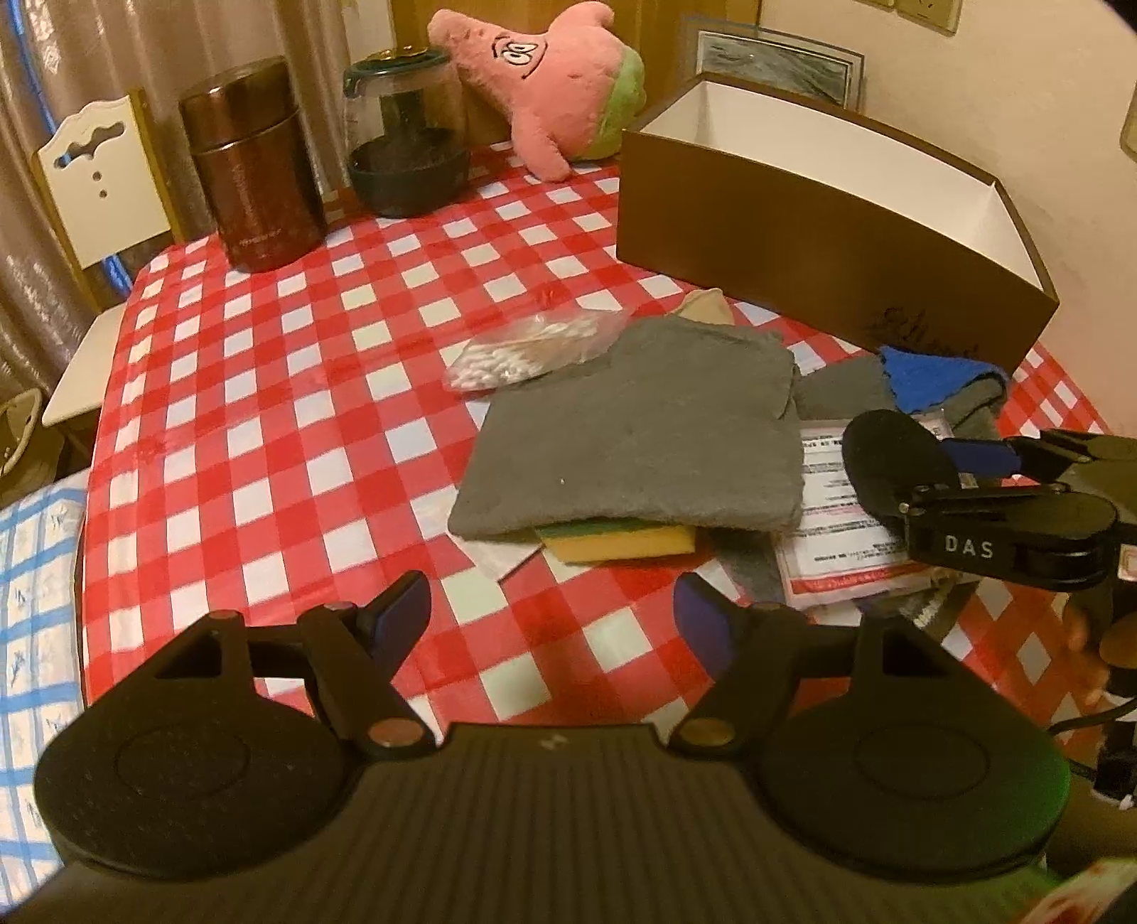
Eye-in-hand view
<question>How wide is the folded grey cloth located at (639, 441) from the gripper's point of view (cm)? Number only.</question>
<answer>15.6</answer>
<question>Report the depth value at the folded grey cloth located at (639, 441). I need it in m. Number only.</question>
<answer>0.222</answer>
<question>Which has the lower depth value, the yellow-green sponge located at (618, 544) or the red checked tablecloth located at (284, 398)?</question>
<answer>yellow-green sponge</answer>
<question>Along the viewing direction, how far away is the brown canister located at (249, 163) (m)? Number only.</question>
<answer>0.345</answer>
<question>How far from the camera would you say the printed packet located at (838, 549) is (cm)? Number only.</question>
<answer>21.8</answer>
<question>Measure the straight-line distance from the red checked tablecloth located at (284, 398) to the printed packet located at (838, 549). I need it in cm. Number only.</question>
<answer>33.2</answer>
